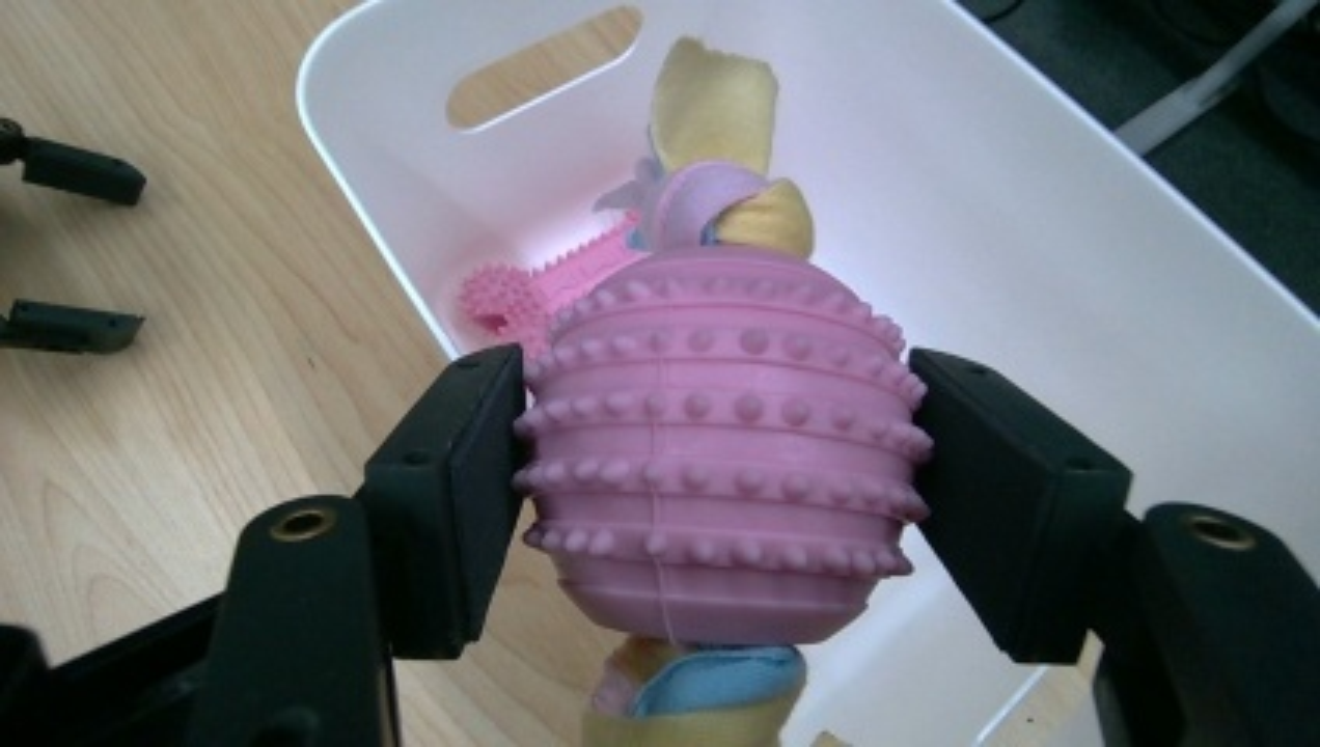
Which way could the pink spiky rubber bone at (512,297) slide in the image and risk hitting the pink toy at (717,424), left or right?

Right

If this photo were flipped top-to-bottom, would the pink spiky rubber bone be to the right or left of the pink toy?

Left

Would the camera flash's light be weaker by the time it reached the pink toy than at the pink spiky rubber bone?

No

